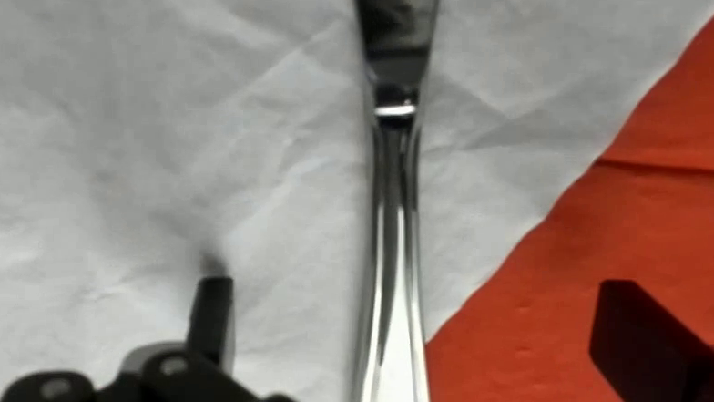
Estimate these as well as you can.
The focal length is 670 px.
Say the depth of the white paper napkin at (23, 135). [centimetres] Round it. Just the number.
13
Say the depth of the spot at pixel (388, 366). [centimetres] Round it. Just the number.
18
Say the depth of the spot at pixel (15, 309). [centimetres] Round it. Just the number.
15
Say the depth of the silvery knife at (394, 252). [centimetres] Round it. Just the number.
16
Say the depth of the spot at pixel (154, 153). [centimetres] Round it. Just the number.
14
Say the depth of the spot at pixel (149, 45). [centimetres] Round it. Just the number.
13
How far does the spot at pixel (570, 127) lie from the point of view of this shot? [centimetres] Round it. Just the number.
15
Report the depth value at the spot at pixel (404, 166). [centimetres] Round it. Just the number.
15
